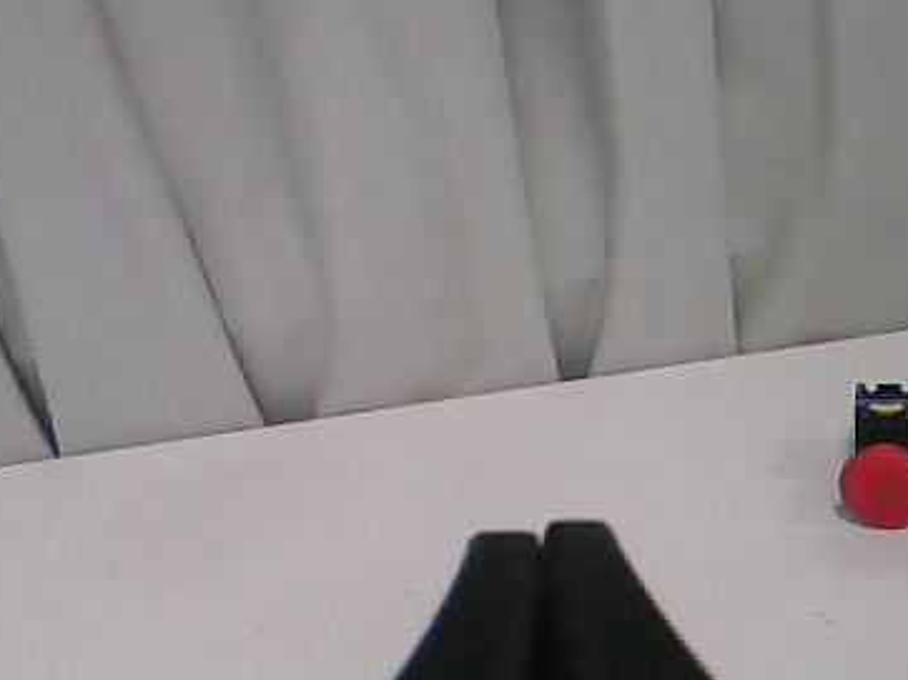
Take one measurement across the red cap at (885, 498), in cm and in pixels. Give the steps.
True size ≈ 3.7 cm
Edge pixels: (885, 445), (885, 528)
Size in pixels = 528 - 445 = 83 px
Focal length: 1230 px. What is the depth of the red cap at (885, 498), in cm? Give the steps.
Depth = focal length · true size / size in pixels = 1230 · 3.7 / 83 = 54.8 cm
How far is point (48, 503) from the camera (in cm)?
63.3
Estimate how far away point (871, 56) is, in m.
0.63
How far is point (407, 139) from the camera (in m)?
0.62
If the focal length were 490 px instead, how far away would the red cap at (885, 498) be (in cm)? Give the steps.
Depth = focal length · true size / size in pixels = 490 · 3.7 / 83 = 21.8 cm
